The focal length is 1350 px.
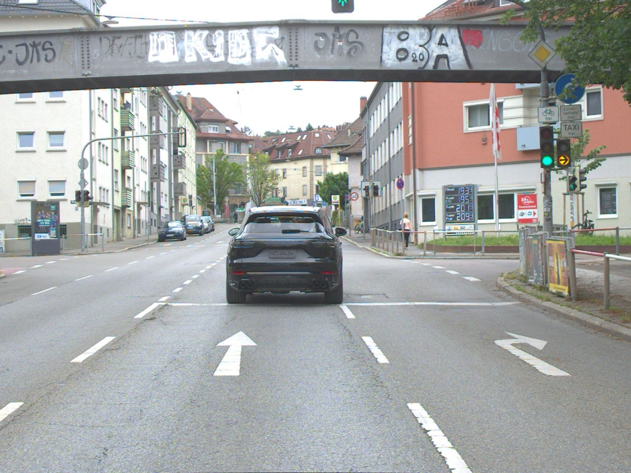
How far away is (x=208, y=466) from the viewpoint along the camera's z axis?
8164 mm

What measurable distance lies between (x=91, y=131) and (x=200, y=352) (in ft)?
194

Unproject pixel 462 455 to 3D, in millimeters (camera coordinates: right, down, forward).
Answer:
(942, 1401, 8701)

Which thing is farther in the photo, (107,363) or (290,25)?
(290,25)

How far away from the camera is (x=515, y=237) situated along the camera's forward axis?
5110 centimetres

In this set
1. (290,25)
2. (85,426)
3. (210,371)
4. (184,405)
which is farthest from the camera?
(290,25)

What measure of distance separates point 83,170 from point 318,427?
64.2 meters

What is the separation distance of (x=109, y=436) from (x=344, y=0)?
1798 cm

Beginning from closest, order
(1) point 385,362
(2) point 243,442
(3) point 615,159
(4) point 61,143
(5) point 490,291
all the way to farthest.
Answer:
1. (2) point 243,442
2. (1) point 385,362
3. (5) point 490,291
4. (3) point 615,159
5. (4) point 61,143

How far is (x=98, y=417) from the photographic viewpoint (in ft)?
33.8

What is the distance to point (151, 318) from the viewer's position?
65.2ft

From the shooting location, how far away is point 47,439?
921 centimetres

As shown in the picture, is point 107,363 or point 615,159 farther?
point 615,159

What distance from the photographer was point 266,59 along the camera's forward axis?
107 ft

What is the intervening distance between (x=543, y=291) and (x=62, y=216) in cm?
4508

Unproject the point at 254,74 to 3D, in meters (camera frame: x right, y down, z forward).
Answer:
(-1.56, -4.12, 34.64)

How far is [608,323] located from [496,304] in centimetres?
512

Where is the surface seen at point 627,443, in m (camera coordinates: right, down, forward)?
(2.11, 1.39, 9.16)

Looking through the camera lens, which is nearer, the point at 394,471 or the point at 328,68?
the point at 394,471

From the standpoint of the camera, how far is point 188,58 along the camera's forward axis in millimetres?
32527

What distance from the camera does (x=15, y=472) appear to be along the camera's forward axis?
317 inches

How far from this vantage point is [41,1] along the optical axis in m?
72.7

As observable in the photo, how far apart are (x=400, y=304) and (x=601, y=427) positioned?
43.1 feet
